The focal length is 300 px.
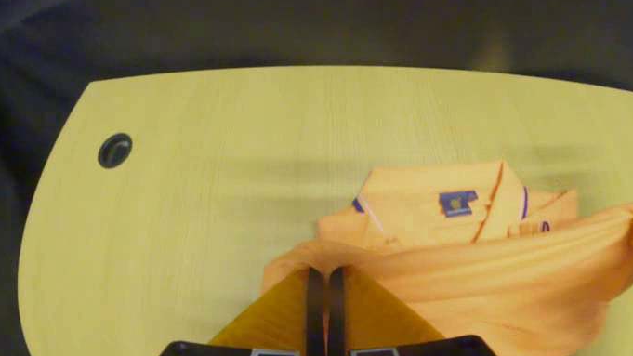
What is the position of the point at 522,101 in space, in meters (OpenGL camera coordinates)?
(0.318, 0.122, -0.362)

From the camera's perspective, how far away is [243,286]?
263 millimetres

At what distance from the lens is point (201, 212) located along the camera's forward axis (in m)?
0.30

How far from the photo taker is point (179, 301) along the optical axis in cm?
25.2

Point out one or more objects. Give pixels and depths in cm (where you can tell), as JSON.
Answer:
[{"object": "small dark label", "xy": [458, 202], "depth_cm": 28.6}, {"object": "pale wooden table", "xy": [175, 208], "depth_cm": 30.5}, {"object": "orange shirt", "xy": [472, 283]}]

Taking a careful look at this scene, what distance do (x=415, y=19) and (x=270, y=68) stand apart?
0.22m

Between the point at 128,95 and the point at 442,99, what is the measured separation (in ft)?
1.58

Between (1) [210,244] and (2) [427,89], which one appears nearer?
(1) [210,244]

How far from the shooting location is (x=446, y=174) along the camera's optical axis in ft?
0.99

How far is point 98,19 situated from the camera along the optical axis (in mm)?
300

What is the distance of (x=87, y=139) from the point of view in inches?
13.94

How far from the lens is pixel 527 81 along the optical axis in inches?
15.06

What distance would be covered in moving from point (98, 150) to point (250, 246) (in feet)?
0.92

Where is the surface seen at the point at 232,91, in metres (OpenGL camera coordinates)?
(-0.118, 0.134, -0.386)

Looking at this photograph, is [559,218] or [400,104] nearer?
[559,218]

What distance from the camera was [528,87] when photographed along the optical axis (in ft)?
1.23

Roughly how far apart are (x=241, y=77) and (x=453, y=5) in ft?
1.05

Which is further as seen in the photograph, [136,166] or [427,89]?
[427,89]
